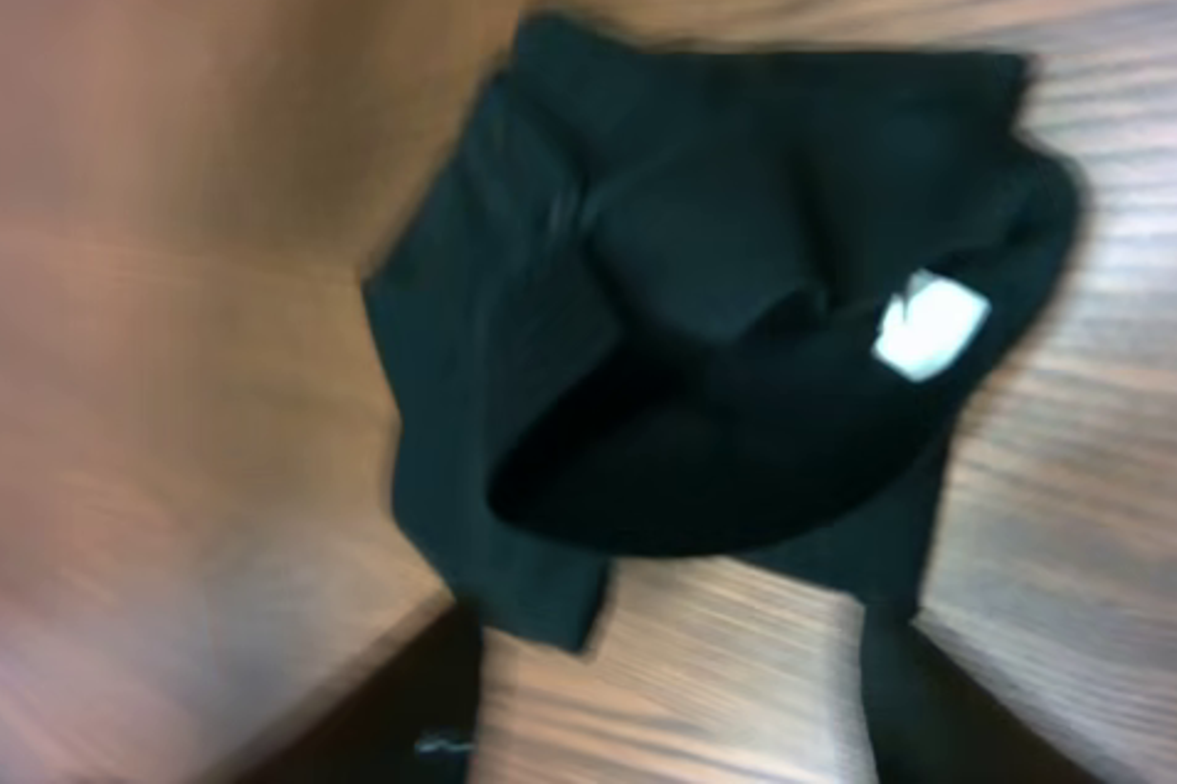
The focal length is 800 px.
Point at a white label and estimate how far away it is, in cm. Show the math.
Location: (936, 314)
Edge pixels: (896, 371), (957, 281)
Apparent span = √((957 − 896)² + (371 − 281)²) = 109 px
Actual span ≈ 3.5 cm
Depth = focal length × actual span / apparent span = 800 × 3.5 / 109 = 25.7 cm
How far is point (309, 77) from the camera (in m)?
0.423
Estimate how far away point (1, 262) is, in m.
0.589
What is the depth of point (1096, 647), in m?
0.249
